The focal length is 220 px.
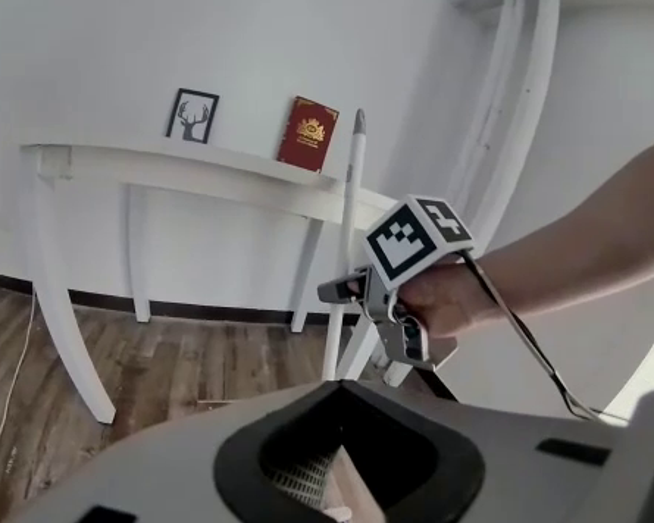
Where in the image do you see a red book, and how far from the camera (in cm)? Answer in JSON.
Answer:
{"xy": [312, 134], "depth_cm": 75.4}

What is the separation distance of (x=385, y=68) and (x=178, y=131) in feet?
2.789

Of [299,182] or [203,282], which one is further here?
[203,282]

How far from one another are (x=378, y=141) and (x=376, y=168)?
0.116m

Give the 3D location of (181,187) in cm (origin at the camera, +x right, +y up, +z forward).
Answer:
(-20.5, 10.5, 27.4)

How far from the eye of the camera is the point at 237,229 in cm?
84.8

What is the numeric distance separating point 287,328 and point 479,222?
3.105 feet

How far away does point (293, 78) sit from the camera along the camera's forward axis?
67.9 centimetres

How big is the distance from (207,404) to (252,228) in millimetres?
664

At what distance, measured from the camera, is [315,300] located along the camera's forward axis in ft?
3.565

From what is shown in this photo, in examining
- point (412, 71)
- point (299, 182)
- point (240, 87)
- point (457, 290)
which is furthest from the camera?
point (412, 71)

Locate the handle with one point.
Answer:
[354, 182]

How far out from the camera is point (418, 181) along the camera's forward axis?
1.021 metres

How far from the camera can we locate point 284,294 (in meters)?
1.027

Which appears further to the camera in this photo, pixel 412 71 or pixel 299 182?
pixel 412 71

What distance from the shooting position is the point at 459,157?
2.407ft

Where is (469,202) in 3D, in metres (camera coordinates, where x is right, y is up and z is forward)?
(0.507, 0.215, 0.696)

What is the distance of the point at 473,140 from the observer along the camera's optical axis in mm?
670

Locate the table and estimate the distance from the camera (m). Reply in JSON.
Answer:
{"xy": [184, 160], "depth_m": 0.252}

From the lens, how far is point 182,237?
78.5cm
